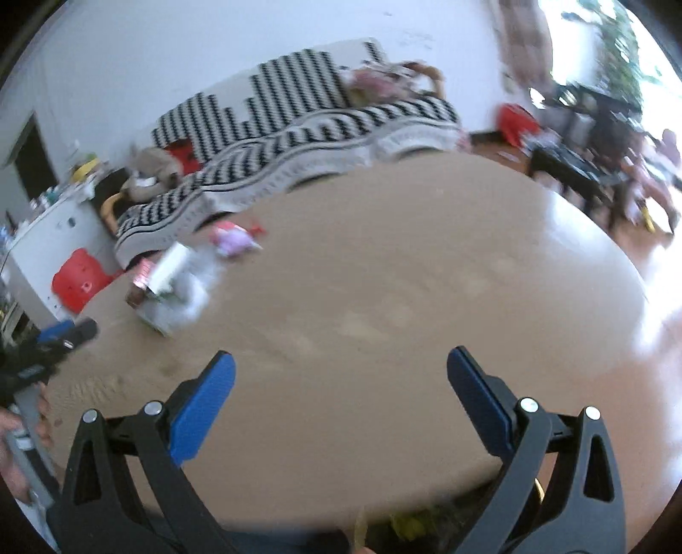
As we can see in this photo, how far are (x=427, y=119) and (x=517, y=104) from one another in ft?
5.127

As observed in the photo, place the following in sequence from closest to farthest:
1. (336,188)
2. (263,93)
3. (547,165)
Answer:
(336,188) < (547,165) < (263,93)

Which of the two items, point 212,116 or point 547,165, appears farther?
point 212,116

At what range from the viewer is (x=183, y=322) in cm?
30.1

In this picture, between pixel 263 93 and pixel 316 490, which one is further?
pixel 263 93

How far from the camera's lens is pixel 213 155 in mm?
1208

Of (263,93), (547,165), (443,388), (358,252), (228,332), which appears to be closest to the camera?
(443,388)

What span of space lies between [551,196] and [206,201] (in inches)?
41.21

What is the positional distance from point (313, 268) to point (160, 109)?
170.3cm

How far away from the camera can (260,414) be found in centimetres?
18.8

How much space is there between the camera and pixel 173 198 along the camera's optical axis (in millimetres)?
889

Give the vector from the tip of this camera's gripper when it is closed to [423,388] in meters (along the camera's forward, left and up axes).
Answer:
(0.044, -0.058, -0.043)

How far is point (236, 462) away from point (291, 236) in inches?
12.01

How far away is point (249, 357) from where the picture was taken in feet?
0.773

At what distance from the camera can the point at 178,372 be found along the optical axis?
0.791 ft

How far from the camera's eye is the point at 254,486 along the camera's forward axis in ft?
0.464

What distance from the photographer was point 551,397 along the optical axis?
0.429 feet

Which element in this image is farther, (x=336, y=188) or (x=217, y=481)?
(x=336, y=188)

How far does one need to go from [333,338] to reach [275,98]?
1431 millimetres

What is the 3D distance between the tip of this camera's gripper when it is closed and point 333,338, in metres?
0.101

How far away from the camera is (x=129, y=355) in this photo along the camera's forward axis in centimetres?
28.4

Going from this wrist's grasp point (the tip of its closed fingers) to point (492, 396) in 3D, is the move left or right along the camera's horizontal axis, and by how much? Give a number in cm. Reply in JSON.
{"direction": "right", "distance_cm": 4.8}

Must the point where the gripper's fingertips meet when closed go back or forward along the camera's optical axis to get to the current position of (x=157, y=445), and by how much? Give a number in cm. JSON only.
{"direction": "back", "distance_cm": 8.3}

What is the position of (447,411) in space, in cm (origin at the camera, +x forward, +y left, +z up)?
(15.6, -7.3, -9.2)

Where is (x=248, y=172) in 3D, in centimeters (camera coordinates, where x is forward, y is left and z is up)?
(87.8, 35.3, 40.2)

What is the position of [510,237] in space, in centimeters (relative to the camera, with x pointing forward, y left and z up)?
(25.8, -19.6, 4.9)

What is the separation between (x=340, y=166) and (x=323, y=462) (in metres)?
0.942
